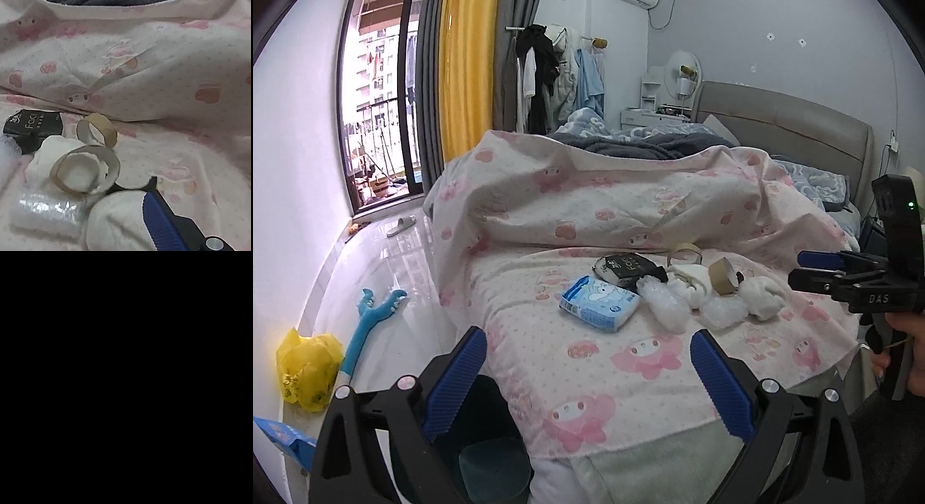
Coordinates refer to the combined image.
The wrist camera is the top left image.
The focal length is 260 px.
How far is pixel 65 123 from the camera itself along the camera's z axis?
0.332 metres

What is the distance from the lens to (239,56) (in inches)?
9.90

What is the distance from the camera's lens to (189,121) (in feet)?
1.030

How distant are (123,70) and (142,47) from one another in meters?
0.036

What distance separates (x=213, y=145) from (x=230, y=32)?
0.133m

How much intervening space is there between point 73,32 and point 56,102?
111 mm

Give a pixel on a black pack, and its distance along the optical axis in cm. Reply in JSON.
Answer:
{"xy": [36, 123], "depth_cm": 29.6}

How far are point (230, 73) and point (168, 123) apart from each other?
0.104 metres

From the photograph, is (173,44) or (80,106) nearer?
(173,44)

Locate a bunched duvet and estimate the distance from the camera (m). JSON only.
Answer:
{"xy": [123, 53], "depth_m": 0.308}

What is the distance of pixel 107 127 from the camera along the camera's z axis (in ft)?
0.856

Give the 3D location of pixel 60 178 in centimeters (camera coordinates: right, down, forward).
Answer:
(-5.1, 4.3, 19.7)

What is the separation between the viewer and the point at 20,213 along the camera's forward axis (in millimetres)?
186

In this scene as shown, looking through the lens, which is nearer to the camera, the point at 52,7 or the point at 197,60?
the point at 197,60

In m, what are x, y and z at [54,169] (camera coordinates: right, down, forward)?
(-0.059, 0.037, 0.204)

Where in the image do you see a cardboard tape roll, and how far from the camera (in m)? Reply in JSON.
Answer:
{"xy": [86, 171], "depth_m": 0.210}

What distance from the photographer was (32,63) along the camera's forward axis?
0.358 metres

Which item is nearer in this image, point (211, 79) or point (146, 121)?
point (211, 79)

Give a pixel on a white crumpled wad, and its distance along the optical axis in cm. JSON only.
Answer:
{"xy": [119, 231], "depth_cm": 16.6}

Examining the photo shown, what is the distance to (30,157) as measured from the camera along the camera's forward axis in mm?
270

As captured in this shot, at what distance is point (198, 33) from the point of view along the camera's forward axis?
0.898 feet
